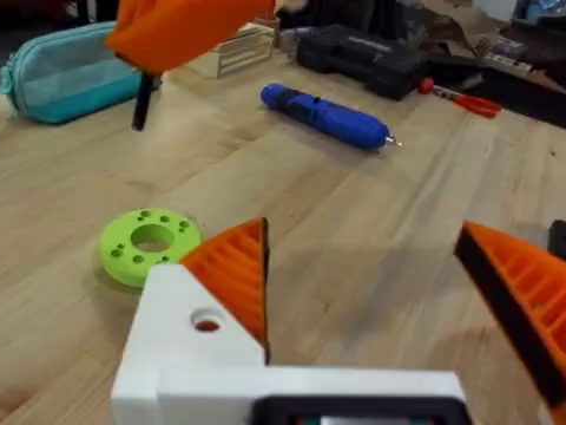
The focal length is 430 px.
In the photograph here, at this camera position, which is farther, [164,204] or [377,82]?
[377,82]

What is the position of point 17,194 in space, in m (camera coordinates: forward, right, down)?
(0.419, -0.268, -0.018)

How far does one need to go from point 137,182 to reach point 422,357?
337 millimetres

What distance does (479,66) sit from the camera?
1414 mm

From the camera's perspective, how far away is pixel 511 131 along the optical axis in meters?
0.800

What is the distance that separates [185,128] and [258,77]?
0.847 ft

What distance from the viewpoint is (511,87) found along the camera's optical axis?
56.84 inches

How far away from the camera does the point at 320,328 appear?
36.0cm

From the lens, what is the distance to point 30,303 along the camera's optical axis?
32.3 centimetres

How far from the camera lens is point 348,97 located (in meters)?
0.792

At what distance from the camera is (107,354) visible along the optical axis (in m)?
0.302

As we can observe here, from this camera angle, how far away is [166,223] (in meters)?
0.397

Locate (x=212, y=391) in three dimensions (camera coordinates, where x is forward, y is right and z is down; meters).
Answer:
(0.122, -0.020, 0.051)

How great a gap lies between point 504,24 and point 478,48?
185 mm

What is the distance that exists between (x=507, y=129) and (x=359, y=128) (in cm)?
35.7

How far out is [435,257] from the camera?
46.6 centimetres

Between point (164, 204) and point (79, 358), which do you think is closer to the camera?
point (79, 358)

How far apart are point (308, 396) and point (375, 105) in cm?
72.4

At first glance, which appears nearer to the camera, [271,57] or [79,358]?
[79,358]

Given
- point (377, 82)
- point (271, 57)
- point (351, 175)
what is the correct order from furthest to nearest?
point (271, 57) → point (377, 82) → point (351, 175)

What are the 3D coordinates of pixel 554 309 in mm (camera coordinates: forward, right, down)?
(131, 80, 29)

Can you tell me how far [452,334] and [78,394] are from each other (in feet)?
0.996

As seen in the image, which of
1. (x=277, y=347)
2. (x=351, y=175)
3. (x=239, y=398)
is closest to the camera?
(x=239, y=398)
